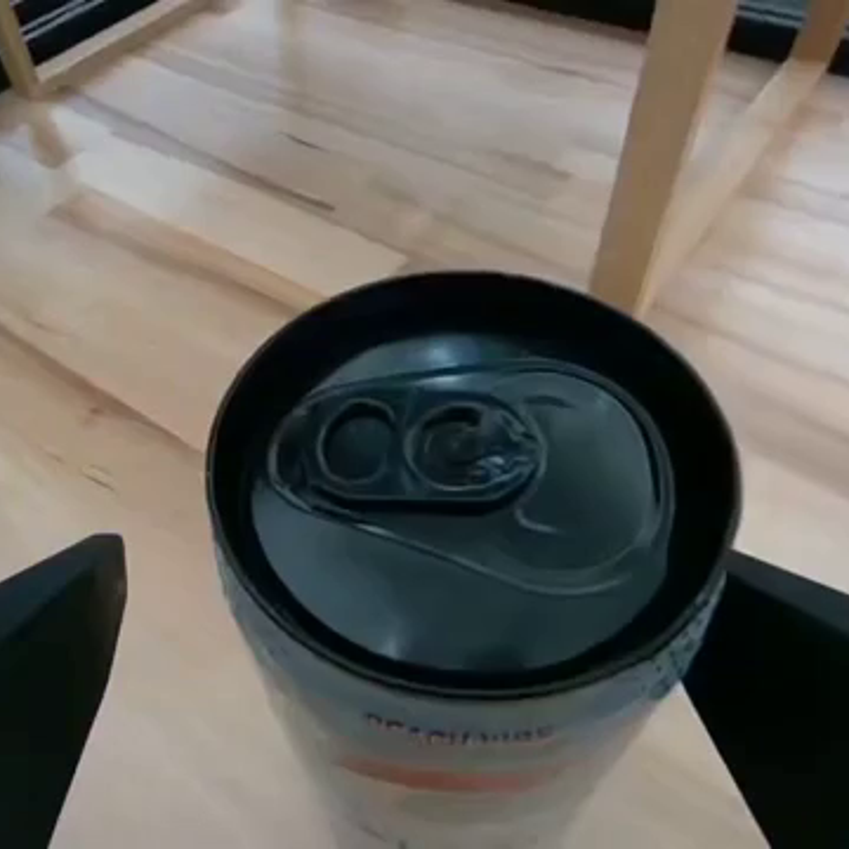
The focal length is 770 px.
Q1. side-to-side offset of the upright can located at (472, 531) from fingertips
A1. right: 0.006 meters

